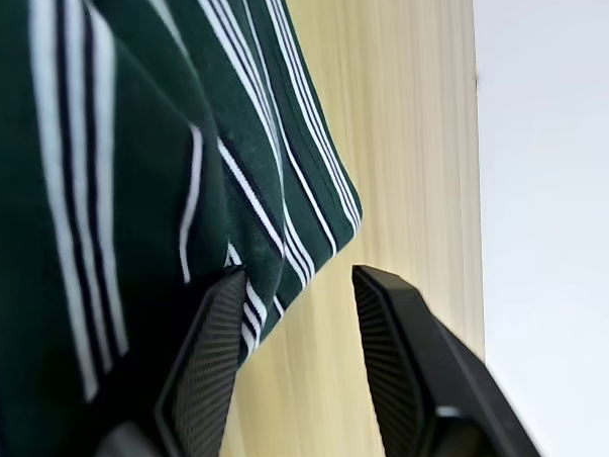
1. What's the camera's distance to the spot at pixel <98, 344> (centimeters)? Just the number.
6.8
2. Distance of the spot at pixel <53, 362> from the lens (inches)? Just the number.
2.4
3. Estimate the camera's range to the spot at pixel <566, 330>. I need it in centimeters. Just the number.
52.4
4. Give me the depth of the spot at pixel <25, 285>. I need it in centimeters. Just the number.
5.8
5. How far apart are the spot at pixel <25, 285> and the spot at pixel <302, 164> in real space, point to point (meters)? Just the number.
0.100
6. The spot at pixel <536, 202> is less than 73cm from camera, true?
Yes
